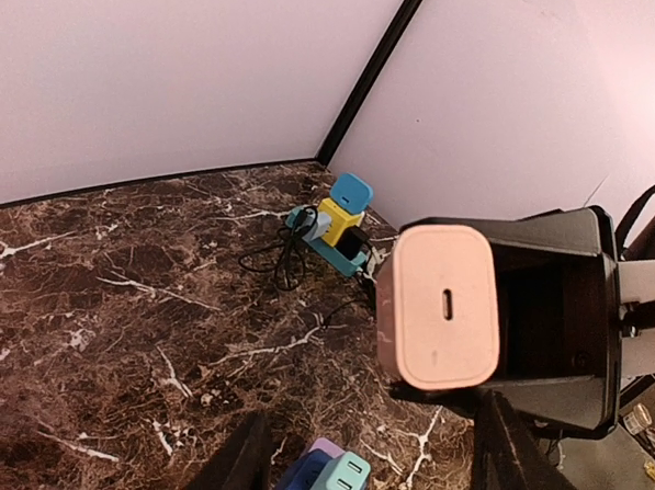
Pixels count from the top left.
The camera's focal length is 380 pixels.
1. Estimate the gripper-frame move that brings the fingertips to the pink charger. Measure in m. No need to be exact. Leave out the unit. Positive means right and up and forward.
[+0.02, +0.03, +0.02]
